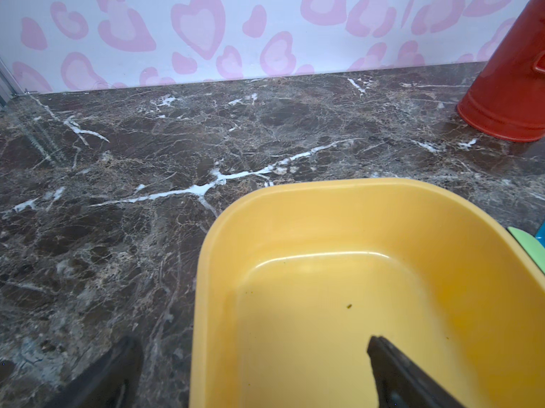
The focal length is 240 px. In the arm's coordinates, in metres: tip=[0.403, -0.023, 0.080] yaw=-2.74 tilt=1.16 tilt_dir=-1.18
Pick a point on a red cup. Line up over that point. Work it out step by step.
Red cup: pixel (530, 66)
Spot straight below the gripper: (249, 375)
Offset right in the picture ≈ 0.263 m
Offset up in the picture ≈ 0.222 m
Picture right, in the arm's axes = (cos(yaw), sin(yaw)) = (cos(-2.74), sin(-2.74)) = (-0.920, -0.391)
Picture up, in the arm's axes = (-sin(yaw), cos(yaw)) = (0.391, -0.920)
Move = offset right * picture right + offset up * picture up = 0.263 * (-0.920, -0.391) + 0.222 * (0.391, -0.920) = (-0.155, -0.307) m
New position = tip + move = (0.403, -0.023) + (-0.155, -0.307) = (0.248, -0.330) m
Length of the move = sqrt((-0.155)^2 + (-0.307)^2) = 0.344 m
Lined up to begin with (within 0.02 m)? 0.344 >= 0.02, so no
